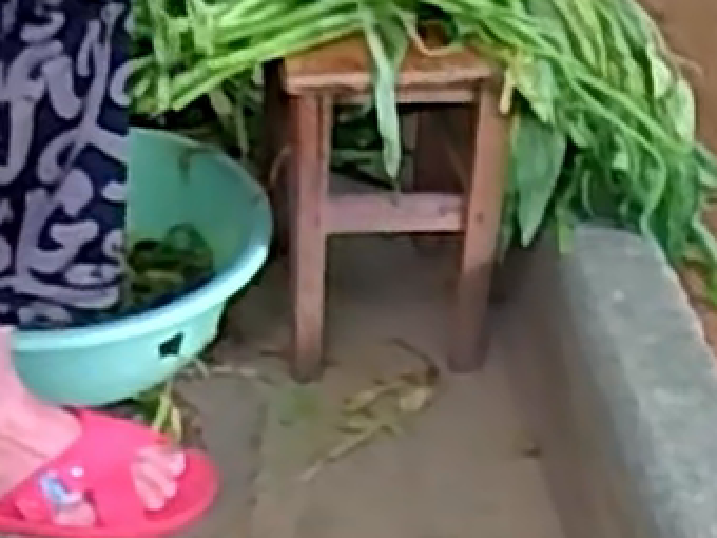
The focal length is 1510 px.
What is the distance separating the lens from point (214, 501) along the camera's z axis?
1126mm

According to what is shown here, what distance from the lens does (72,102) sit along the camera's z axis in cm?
92.9

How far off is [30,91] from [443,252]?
1.847ft

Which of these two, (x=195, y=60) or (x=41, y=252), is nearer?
(x=41, y=252)

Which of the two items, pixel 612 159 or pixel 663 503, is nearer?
pixel 663 503

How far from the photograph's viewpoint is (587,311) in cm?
111.0

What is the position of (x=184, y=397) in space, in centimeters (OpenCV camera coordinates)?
(-14.0, 10.4, 122.3)

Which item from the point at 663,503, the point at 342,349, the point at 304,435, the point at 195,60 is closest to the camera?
the point at 663,503

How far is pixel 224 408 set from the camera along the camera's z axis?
48.39 inches

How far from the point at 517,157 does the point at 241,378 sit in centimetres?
29.2

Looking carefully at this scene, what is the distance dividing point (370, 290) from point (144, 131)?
9.77 inches

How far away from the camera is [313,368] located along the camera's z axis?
1270 mm

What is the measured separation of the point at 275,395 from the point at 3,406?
26.5cm

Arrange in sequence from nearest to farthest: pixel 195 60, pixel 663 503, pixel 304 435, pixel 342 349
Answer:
pixel 663 503 < pixel 195 60 < pixel 304 435 < pixel 342 349

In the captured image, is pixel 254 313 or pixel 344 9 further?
pixel 254 313

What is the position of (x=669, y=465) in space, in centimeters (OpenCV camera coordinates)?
(20.3, 12.8, 98.2)

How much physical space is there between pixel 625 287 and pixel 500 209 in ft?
0.433

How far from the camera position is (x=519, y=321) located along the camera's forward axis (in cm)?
128.6

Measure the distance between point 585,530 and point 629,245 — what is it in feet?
0.755

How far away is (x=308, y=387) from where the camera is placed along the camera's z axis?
49.41 inches

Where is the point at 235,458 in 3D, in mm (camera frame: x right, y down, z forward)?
(-97, 150, 1193)

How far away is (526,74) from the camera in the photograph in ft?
3.708

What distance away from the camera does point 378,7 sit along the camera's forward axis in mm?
1146
